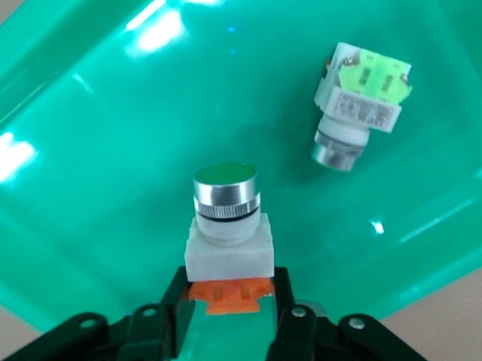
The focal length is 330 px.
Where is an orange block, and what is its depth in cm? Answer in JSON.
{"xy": [232, 295], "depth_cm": 14.0}
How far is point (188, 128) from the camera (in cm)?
19.3
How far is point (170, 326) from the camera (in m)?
0.122
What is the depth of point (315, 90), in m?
0.187
